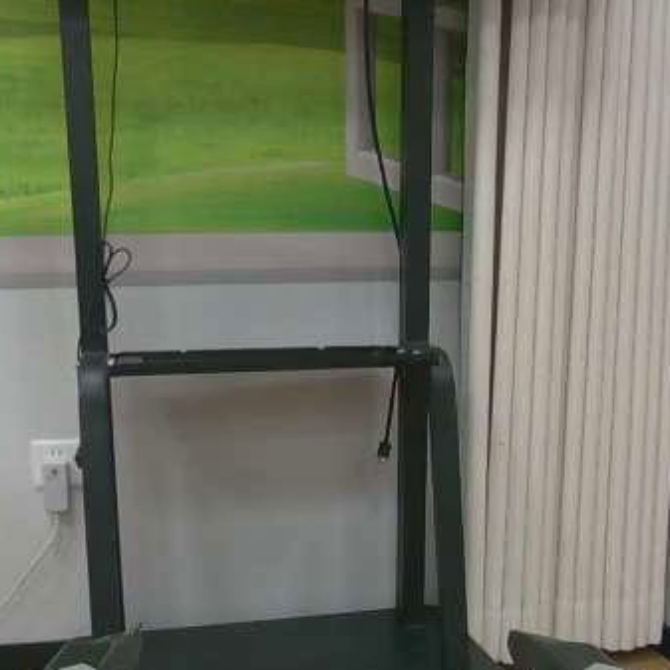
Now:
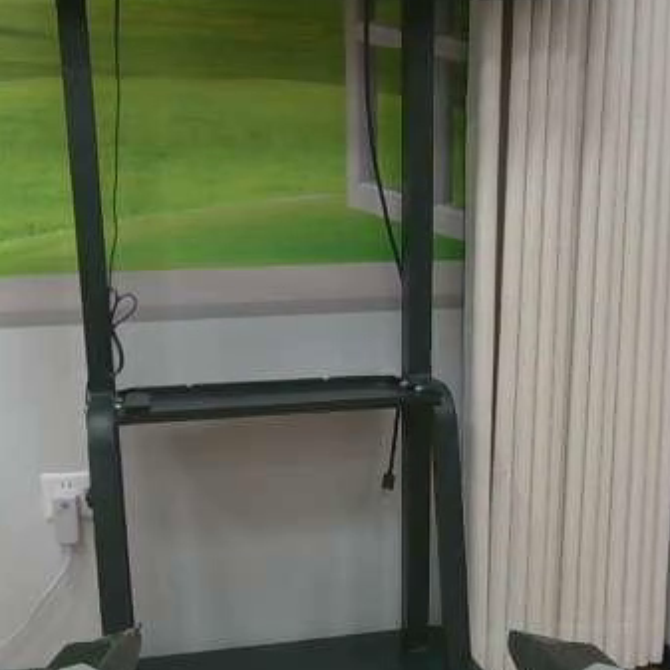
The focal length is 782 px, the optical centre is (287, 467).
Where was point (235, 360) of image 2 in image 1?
[230, 328]
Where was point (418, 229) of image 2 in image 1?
[416, 198]
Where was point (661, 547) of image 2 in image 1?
[660, 524]
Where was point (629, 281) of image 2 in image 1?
[628, 250]
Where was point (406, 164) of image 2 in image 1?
[405, 128]
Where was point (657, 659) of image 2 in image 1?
[656, 639]
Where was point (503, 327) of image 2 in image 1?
[502, 294]
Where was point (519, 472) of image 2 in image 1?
[517, 443]
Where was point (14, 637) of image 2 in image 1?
[1, 606]
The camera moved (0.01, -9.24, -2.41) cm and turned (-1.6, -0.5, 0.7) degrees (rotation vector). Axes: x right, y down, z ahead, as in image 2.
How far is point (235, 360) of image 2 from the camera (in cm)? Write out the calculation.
Match in image 1: (230, 328)
Lens distortion: small
Without the rotation = (230, 328) rotated by (1.6, 0.5, -0.7) degrees = (235, 306)
Shift in y = 306 − 360 = -54 px
Pixels from centre = 306 − 467 = -161 px
Depth = (focal length × move down − pixels from centre × move ahead) / shift = (782 × (-9.24) − (-161) × (-2.41)) / (-54) = (-7225.68 − 388.01) / (-54) = -7613.69 / (-54) = 141.0 cm
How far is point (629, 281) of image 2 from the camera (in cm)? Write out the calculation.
Match in image 1: (628, 250)
Lens distortion: small
Without the rotation = (628, 250) rotated by (1.6, 0.5, -0.7) degrees = (636, 221)
Shift in y = 221 − 281 = -60 px
Pixels from centre = 221 − 467 = -246 px
Depth = (focal length × move down − pixels from centre × move ahead) / shift = (782 × (-9.24) − (-246) × (-2.41)) / (-60) = (-7225.68 − 592.86) / (-60) = -7818.54 / (-60) = 130.3 cm
